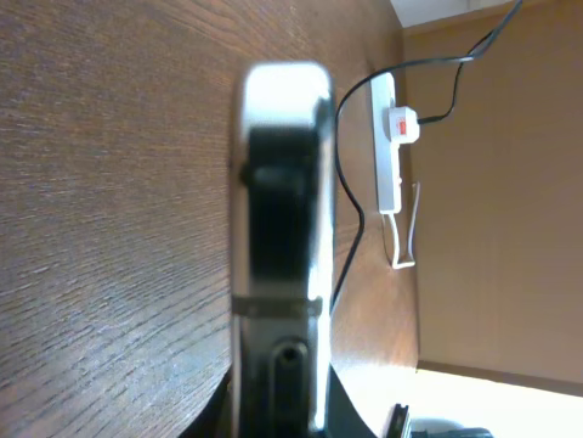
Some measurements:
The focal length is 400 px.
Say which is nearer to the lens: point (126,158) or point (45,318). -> The nearer one is point (45,318).
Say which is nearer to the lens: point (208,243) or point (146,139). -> The nearer one is point (146,139).
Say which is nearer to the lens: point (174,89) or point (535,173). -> The nearer one is point (174,89).
